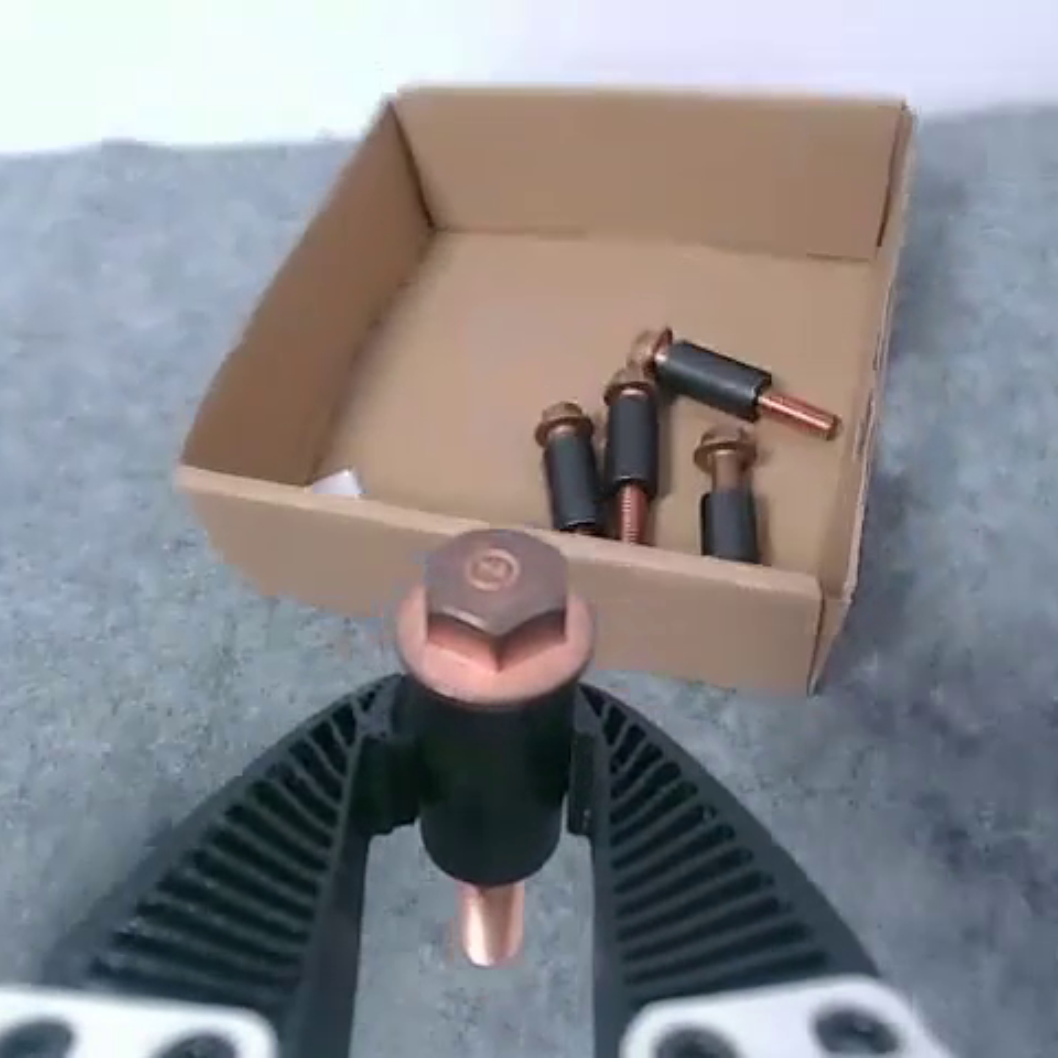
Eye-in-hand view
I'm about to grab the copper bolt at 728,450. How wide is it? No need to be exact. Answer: approx. 2 cm
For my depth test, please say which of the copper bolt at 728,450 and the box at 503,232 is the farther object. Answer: the box
